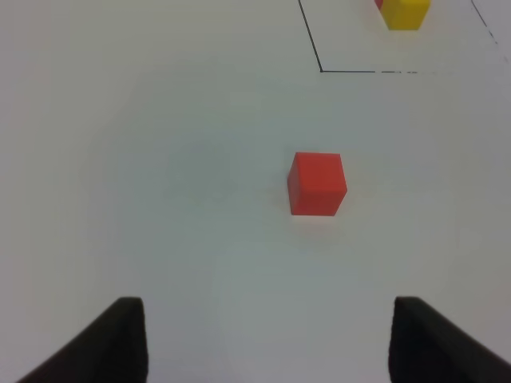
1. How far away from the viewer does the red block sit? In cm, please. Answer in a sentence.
The camera is separated from the red block by 37.9 cm.
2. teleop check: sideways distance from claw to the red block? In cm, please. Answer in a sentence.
To line the gripper up with the red block, it needs to move 4.3 cm right.
